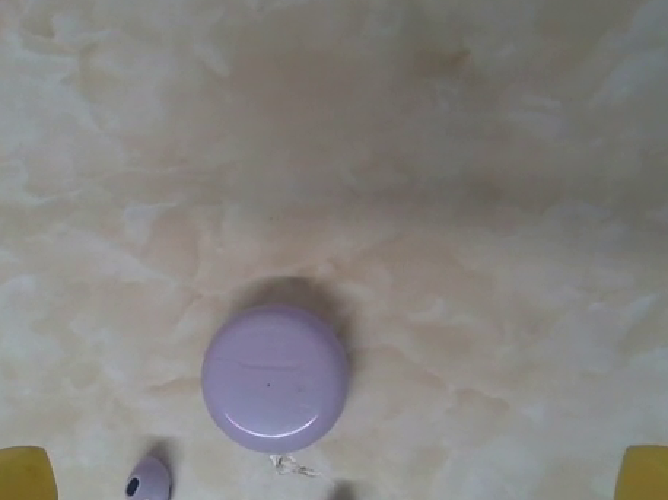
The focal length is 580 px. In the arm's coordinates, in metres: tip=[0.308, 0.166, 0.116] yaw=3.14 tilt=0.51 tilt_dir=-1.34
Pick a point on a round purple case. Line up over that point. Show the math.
Round purple case: pixel (276, 378)
Spot straight below the gripper: (373, 372)
Error right in the picture ~ -0.029 m
Error up in the picture ~ 0.001 m
Picture right, in the arm's axes = (cos(yaw), sin(yaw)) = (cos(3.14), sin(3.14)) = (-1.000, 0.002)
Picture up, in the arm's axes = (-sin(yaw), cos(yaw)) = (-0.002, -1.000)
Move = error right * picture right + error up * picture up = -0.029 * (-1.000, 0.002) + 0.001 * (-0.002, -1.000) = (0.029, -0.001) m
Target = tip + move = (0.308, 0.166) + (0.029, -0.001) = (0.337, 0.165) m
Length of the move = sqrt(0.029**2 + (-0.001)**2) = 0.029 m
Lined up already (within 0.02 m)? 0.029 >= 0.02, so no
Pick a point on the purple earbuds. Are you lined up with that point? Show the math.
Purple earbuds: pixel (146, 493)
Spot straight below the gripper: (373, 372)
Error right in the picture ~ -0.076 m
Error up in the picture ~ -0.040 m
Picture right, in the arm's axes = (cos(yaw), sin(yaw)) = (cos(3.14), sin(3.14)) = (-1.000, 0.002)
Picture up, in the arm's axes = (-sin(yaw), cos(yaw)) = (-0.002, -1.000)
Move = error right * picture right + error up * picture up = -0.076 * (-1.000, 0.002) + (-0.040) * (-0.002, -1.000) = (0.076, 0.040) m
Target = tip + move = (0.308, 0.166) + (0.076, 0.040) = (0.384, 0.206) m
Length of the move = sqrt(0.076**2 + 0.040**2) = 0.086 m
Lined up (within 0.02 m)? 0.086 >= 0.02, so no
